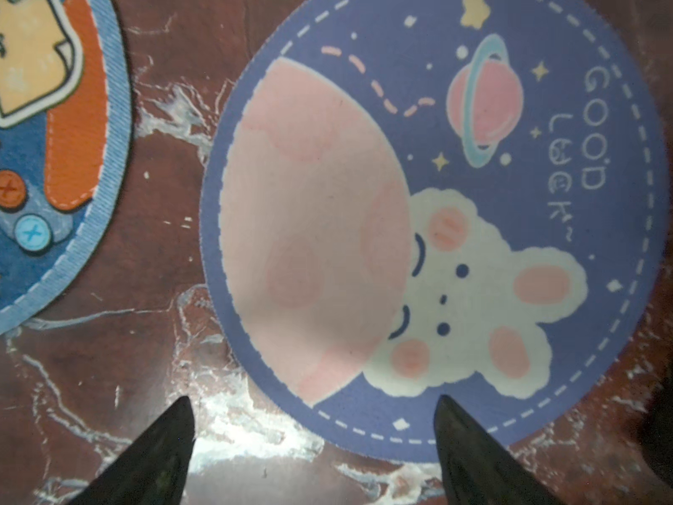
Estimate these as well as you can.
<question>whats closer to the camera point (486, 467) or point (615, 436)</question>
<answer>point (486, 467)</answer>
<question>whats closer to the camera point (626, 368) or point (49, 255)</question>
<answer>point (49, 255)</answer>
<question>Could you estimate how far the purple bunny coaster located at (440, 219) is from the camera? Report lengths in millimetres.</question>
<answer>112</answer>
